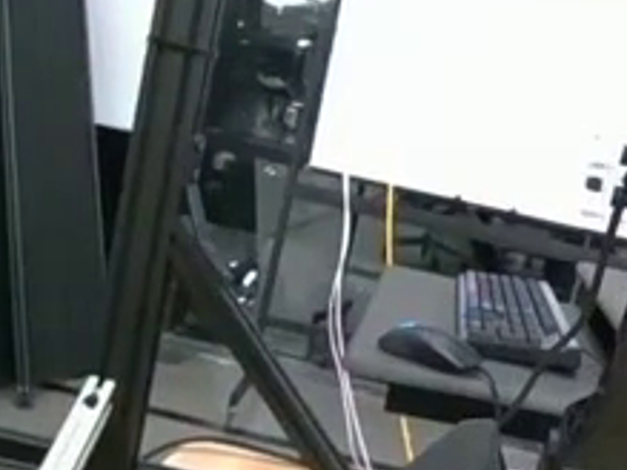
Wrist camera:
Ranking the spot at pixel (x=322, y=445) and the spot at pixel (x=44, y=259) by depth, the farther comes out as the spot at pixel (x=44, y=259).
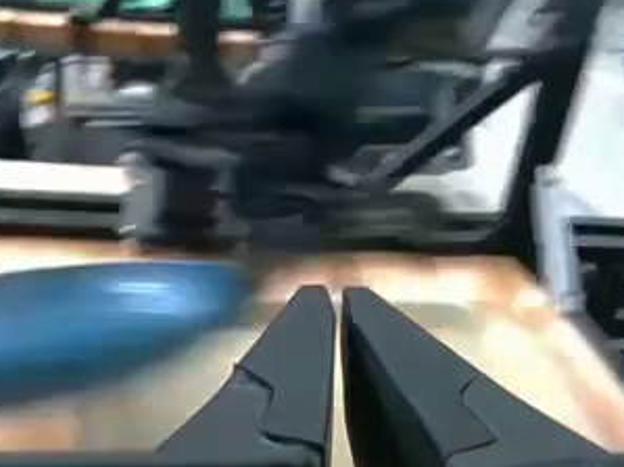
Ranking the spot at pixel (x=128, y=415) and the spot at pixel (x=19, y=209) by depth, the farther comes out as the spot at pixel (x=19, y=209).
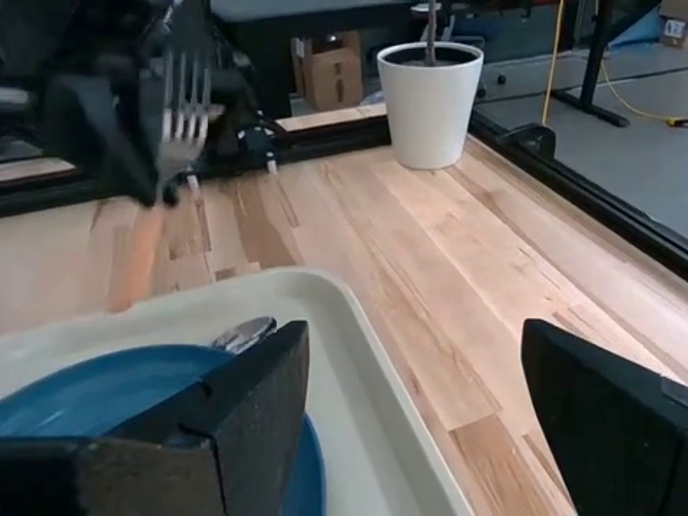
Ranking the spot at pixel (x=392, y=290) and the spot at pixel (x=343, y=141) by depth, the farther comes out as the spot at pixel (x=343, y=141).
